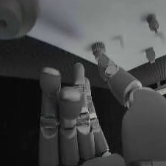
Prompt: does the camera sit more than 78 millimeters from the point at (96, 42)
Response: Yep

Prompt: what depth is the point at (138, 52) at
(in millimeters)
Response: 188 millimeters or so.

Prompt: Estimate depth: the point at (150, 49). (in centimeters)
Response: Roughly 17.0 centimeters.

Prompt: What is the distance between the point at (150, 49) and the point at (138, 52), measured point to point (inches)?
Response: ~1.0 inches

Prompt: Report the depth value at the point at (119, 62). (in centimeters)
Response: I'd estimate 22.4 centimeters.

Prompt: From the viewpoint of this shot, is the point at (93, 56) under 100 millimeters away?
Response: Nope

